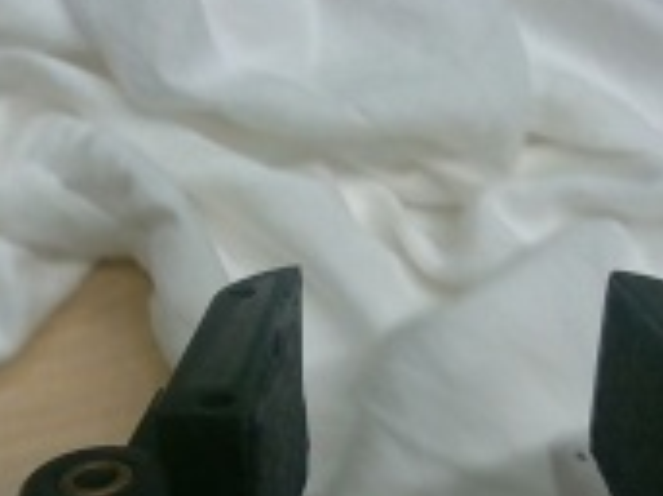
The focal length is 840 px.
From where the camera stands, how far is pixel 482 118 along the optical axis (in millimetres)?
215

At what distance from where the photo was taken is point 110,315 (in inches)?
8.09

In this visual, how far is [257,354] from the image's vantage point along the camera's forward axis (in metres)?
0.084

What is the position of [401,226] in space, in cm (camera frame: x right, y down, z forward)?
(1.8, -0.5, 21.2)

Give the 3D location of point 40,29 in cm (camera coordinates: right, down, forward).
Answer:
(-6.8, -5.1, 20.7)

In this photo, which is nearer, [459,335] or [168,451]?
[168,451]

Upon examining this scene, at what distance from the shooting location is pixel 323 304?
19.4 centimetres

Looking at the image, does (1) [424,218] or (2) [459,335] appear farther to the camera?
(1) [424,218]

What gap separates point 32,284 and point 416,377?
95mm

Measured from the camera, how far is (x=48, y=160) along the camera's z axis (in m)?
0.200

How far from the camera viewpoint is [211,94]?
205mm

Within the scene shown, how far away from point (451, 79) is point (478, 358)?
7.9 cm

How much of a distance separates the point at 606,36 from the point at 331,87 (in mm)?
91

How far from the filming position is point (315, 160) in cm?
21.4

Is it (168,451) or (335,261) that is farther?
(335,261)

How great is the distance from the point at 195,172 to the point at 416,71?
0.205 ft

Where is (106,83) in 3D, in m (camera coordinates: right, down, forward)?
(-0.054, -0.039, 0.209)

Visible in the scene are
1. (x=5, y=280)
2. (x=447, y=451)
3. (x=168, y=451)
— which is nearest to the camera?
(x=168, y=451)

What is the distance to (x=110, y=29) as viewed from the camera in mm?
208

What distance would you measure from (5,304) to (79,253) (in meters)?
0.021

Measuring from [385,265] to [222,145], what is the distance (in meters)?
0.050

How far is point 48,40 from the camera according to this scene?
0.208 meters

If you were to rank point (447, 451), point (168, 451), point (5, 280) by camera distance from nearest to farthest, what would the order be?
point (168, 451), point (447, 451), point (5, 280)
